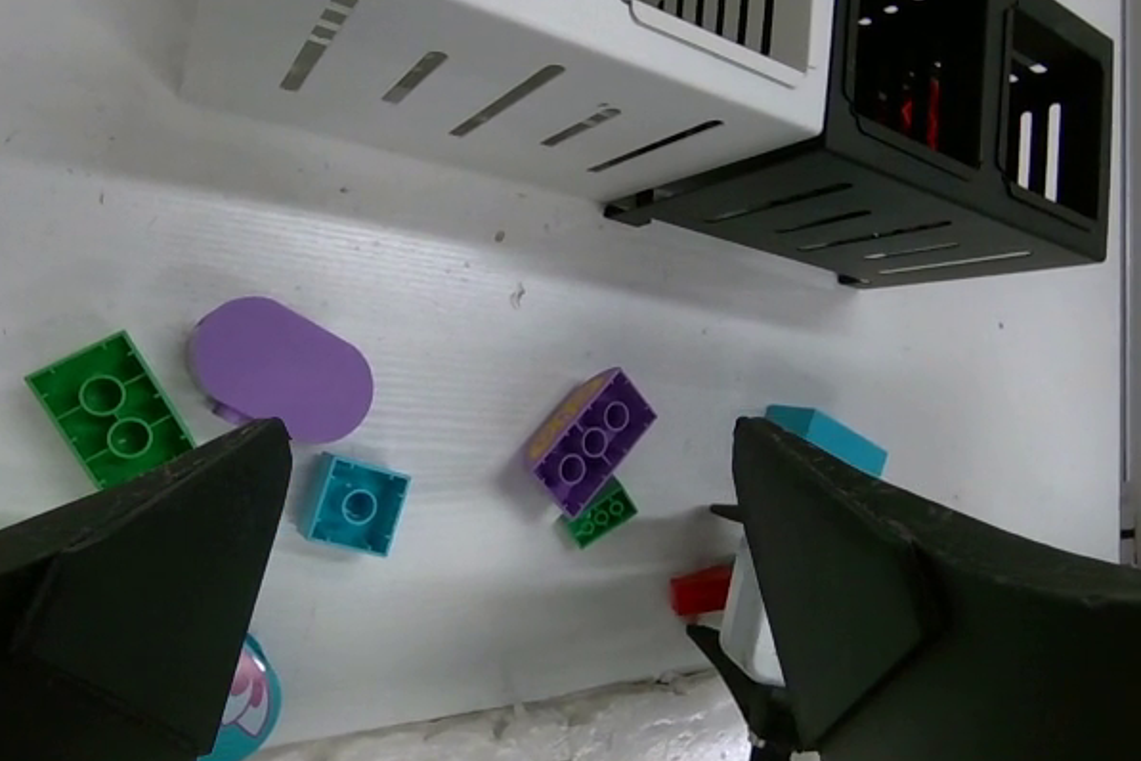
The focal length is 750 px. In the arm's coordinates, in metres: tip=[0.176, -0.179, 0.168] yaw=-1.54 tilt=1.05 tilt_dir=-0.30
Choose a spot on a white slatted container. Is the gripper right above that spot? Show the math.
White slatted container: at (595, 41)
Where the gripper would land: (336, 422)
Gap right in the image ≈ 0.042 m
Gap up in the image ≈ 0.105 m
Image right, in the arm's axes = (cos(yaw), sin(yaw)) = (cos(-1.54), sin(-1.54)) = (0.031, -1.000)
Image up, in the arm's axes = (-sin(yaw), cos(yaw)) = (1.000, 0.031)
Move = gap right × image right + gap up × image up = 0.042 × (0.031, -1.000) + 0.105 × (1.000, 0.031) = (0.106, -0.039) m
Target = tip + move = (0.176, -0.179) + (0.106, -0.039) = (0.282, -0.218) m
Distance to move = √(0.106² + (-0.039)²) = 0.113 m
Lined up (within 0.02 m)? 0.113 ≥ 0.02, so no
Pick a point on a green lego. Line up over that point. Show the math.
Green lego: at (102, 398)
Where the gripper would land: (336, 422)
Gap right in the image ≈ -0.073 m
Gap up in the image ≈ 0.008 m
Image right, in the arm's axes = (cos(yaw), sin(yaw)) = (cos(-1.54), sin(-1.54)) = (0.031, -1.000)
Image up, in the arm's axes = (-sin(yaw), cos(yaw)) = (1.000, 0.031)
Move = gap right × image right + gap up × image up = -0.073 × (0.031, -1.000) + 0.008 × (1.000, 0.031) = (0.006, 0.073) m
Target = tip + move = (0.176, -0.179) + (0.006, 0.073) = (0.182, -0.106) m
Distance to move = √(0.006² + 0.073²) = 0.073 m
Lined up before the move (within 0.02 m)? 0.073 ≥ 0.02, so no
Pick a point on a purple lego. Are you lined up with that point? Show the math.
Purple lego: at (578, 448)
Where the gripper would land: (336, 422)
Gap right in the image ≈ 0.108 m
Gap up in the image ≈ -0.013 m
Image right, in the arm's axes = (cos(yaw), sin(yaw)) = (cos(-1.54), sin(-1.54)) = (0.031, -1.000)
Image up, in the arm's axes = (-sin(yaw), cos(yaw)) = (1.000, 0.031)
Move = gap right × image right + gap up × image up = 0.108 × (0.031, -1.000) + (-0.013) × (1.000, 0.031) = (-0.010, -0.108) m
Target = tip + move = (0.176, -0.179) + (-0.010, -0.108) = (0.166, -0.287) m
Distance to move = √((-0.010)² + (-0.108)²) = 0.108 m
Lined up (within 0.02 m)? 0.108 ≥ 0.02, so no
